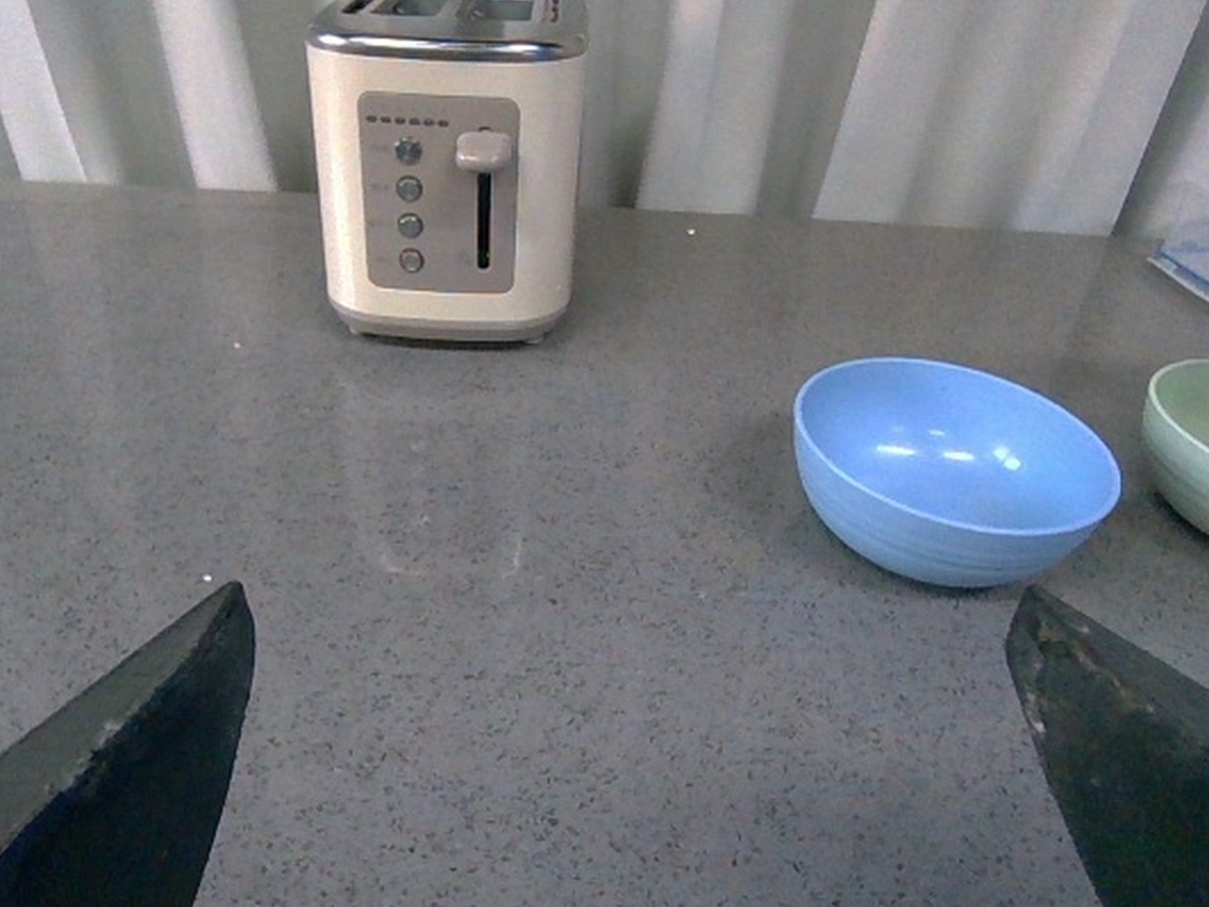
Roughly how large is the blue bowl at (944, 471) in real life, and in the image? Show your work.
Real size ≈ 12.2 cm
Opposite edges: (796, 437), (1104, 514)
Size in the image = √((1104 − 796)² + (514 − 437)²) = 317 px
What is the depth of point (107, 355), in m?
0.539
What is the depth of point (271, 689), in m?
0.326
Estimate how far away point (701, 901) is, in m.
0.263
